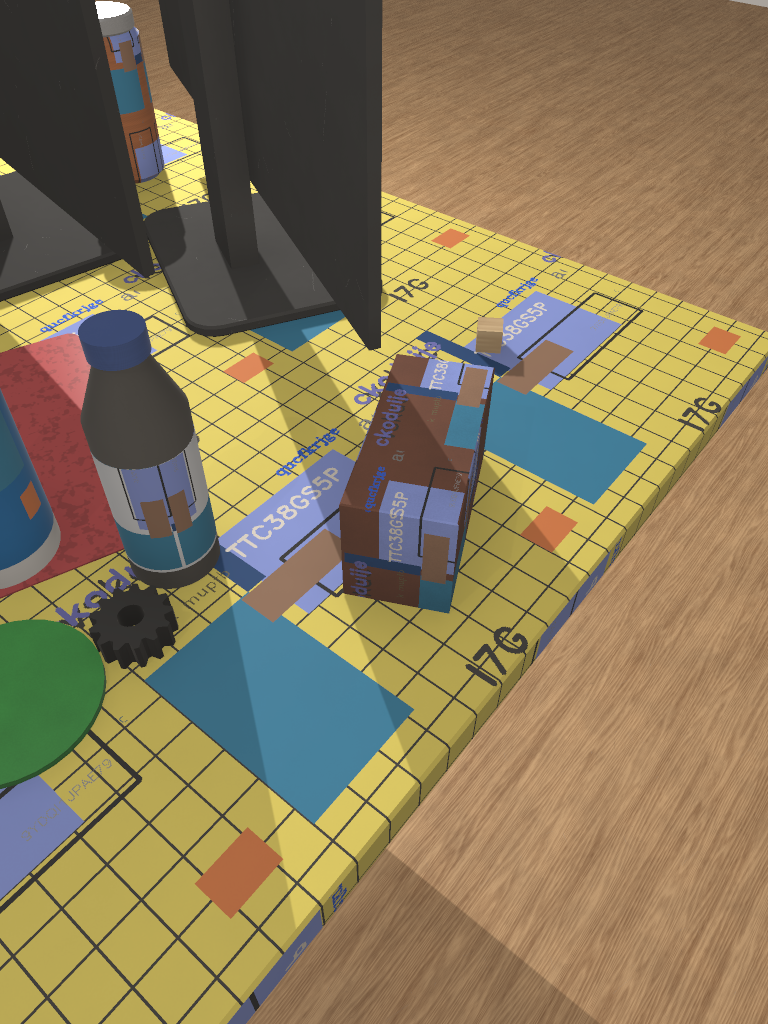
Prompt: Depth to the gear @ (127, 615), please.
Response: About 43.2 centimetres from the camera.

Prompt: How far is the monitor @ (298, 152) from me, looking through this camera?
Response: The depth is 50.4 centimetres.

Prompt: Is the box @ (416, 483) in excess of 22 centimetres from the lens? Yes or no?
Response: yes

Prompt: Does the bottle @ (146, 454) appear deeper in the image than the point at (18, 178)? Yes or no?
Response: no

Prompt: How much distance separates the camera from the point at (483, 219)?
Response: Somewhere near 225.7 centimetres.

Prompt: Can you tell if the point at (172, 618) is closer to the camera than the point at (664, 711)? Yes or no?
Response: yes

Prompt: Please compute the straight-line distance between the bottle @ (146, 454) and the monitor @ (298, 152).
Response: About 24.1 centimetres.

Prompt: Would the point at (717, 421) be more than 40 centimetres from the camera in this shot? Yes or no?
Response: yes

